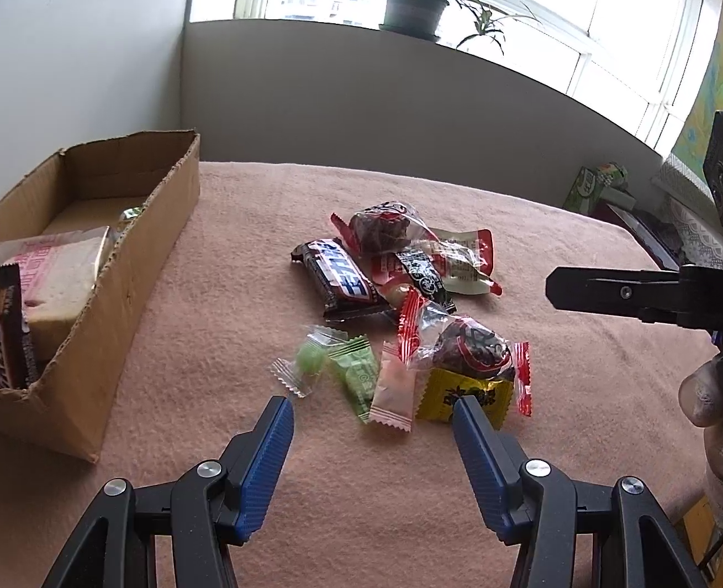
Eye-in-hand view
Q1. Depth reading at the dark chocolate bar located at (x=339, y=276)?
[A] 4.2 in
[B] 8.0 in
[C] 2.2 in
A1. [B]

Q2. the depth at the point at (x=430, y=493)?
[A] 7.4 in
[B] 10.6 in
[C] 5.1 in
A2. [C]

Q3. Compared to the point at (x=487, y=435), how much farther from the lens is the point at (x=219, y=355)?
[A] 6.4 in
[B] 3.1 in
[C] 1.5 in
A3. [B]

Q4. Tell me if the cardboard box located at (x=159, y=257) is beyond 6 in from the camera.
[A] Yes
[B] No
A4. [A]

Q5. Work out whether the point at (x=440, y=350) or the point at (x=547, y=256) is the more distant one.
[A] the point at (x=440, y=350)
[B] the point at (x=547, y=256)
A5. [B]

